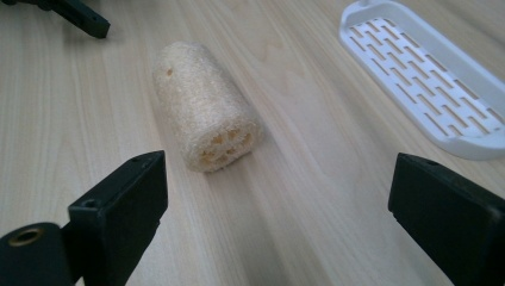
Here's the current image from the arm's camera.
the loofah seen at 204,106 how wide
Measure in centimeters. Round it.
5 cm
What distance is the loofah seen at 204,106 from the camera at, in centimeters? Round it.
14 cm
